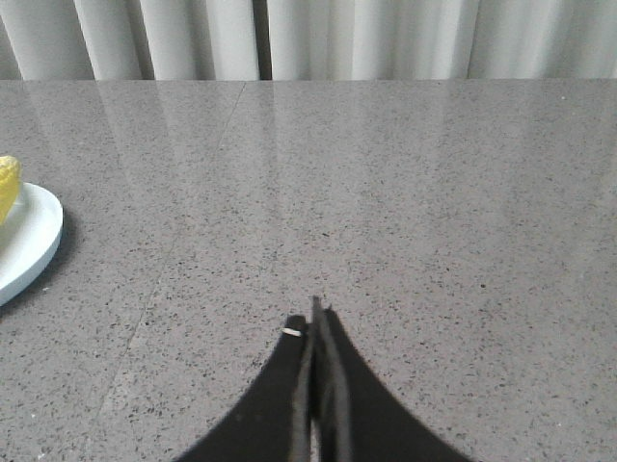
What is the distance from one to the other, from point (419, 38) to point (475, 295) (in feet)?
1.490

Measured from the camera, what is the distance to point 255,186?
457mm

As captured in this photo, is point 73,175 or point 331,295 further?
point 73,175

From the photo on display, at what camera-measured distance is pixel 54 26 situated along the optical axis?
26.83 inches

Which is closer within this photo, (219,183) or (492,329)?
(492,329)

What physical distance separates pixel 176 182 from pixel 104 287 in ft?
0.482

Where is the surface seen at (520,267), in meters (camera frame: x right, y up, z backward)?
(0.160, -0.035, -0.357)

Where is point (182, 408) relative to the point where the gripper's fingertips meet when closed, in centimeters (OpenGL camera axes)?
(-7.2, -7.4, -15.2)

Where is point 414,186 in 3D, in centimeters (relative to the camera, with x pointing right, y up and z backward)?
(10.3, 3.2, -45.1)

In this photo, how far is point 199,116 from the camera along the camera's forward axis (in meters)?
0.594

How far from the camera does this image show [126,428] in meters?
0.260

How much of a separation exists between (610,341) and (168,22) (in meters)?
0.631

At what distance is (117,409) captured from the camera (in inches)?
10.61

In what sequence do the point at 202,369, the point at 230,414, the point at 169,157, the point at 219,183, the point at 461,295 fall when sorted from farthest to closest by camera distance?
the point at 169,157 → the point at 219,183 → the point at 461,295 → the point at 202,369 → the point at 230,414

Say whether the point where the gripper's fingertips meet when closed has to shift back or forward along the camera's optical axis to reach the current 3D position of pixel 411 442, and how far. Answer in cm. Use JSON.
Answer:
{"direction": "back", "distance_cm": 5.2}

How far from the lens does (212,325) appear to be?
0.316 meters

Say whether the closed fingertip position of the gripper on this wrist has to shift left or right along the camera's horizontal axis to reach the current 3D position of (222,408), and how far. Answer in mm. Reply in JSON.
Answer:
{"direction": "left", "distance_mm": 50}

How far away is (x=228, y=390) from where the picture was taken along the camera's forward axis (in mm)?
277

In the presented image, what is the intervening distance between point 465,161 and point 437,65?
0.249 metres

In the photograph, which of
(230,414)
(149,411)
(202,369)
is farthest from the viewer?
(202,369)

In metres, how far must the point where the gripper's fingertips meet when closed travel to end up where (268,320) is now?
0.208

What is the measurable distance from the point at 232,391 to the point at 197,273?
108 mm

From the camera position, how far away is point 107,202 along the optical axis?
1.445 feet

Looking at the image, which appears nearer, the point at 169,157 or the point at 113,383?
the point at 113,383

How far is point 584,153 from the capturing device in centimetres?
49.2

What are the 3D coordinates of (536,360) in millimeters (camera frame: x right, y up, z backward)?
(140, -85, -290)

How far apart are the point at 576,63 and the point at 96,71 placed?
0.686 metres
